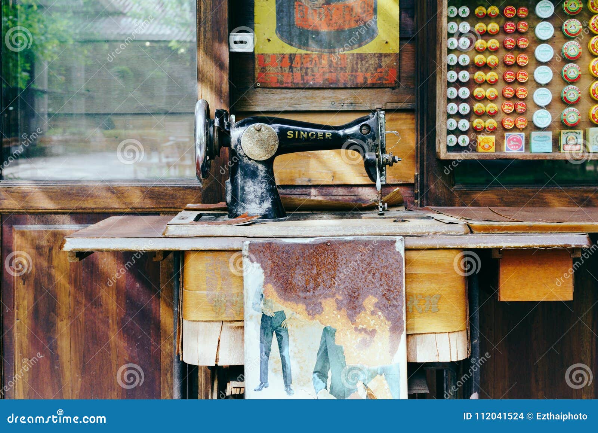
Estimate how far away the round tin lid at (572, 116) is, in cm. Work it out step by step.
Edge pixels: (560, 117), (581, 117)
Actual size ~ 8.8 cm
Apparent size = 581 - 560 = 21 px
Focal length ~ 490 px
Depth = focal length * actual size / apparent size = 490 * 8.8 / 21 = 205.3 cm
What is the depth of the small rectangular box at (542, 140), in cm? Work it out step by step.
Edge pixels: (529, 142), (552, 142)
Actual size ~ 9.7 cm
Apparent size = 552 - 529 = 23 px
Depth = focal length * actual size / apparent size = 490 * 9.7 / 23 = 206.7 cm
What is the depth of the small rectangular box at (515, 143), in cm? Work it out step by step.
Edge pixels: (504, 142), (524, 142)
Actual size ~ 8.8 cm
Apparent size = 524 - 504 = 20 px
Depth = focal length * actual size / apparent size = 490 * 8.8 / 20 = 215.6 cm
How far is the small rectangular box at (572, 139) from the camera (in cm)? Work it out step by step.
Edge pixels: (559, 141), (583, 141)
Actual size ~ 10.6 cm
Apparent size = 583 - 559 = 24 px
Depth = focal length * actual size / apparent size = 490 * 10.6 / 24 = 216.4 cm
